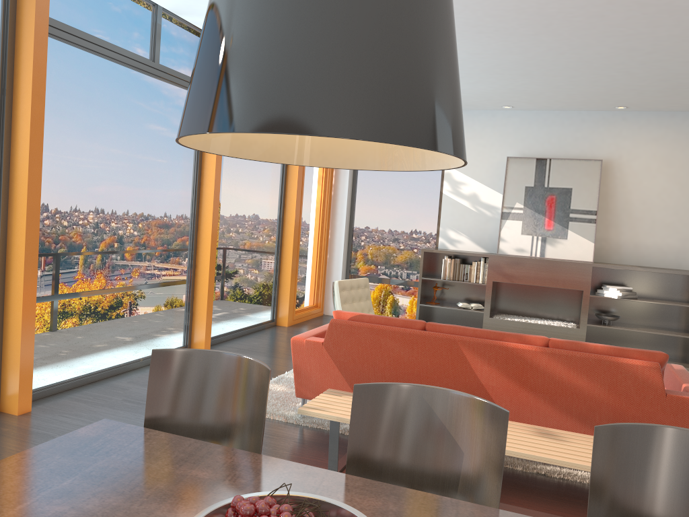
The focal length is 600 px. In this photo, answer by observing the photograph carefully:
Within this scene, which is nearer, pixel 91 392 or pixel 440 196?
pixel 91 392

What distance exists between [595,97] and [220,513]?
23.1 feet

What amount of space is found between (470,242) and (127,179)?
5.01 m

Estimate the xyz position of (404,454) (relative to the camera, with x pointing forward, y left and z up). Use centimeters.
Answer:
(190, -19, -64)

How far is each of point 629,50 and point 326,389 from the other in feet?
13.0

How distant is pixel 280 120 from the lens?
36.0 inches

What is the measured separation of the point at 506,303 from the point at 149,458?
646 centimetres

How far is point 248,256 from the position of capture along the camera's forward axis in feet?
23.5

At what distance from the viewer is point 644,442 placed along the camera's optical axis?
5.50 ft

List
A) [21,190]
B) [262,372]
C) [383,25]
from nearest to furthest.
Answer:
1. [383,25]
2. [262,372]
3. [21,190]

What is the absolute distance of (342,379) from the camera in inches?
161

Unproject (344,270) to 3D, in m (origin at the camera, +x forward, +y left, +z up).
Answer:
(9.14, 0.01, -0.27)

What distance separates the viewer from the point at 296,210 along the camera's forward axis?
7.87 m

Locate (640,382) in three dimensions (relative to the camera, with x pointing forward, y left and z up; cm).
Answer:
(339, -169, -73)

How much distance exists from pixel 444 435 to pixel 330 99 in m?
1.30

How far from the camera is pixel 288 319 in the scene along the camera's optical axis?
7.96 metres

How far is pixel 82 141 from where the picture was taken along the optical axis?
4.59 metres

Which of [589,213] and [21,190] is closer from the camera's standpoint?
[21,190]

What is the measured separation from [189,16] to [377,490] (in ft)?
15.4

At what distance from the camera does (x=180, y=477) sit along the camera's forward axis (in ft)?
5.58

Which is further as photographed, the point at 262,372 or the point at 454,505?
the point at 262,372

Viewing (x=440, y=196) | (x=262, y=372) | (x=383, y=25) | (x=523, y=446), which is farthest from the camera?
(x=440, y=196)

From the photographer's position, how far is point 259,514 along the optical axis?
1.27 meters
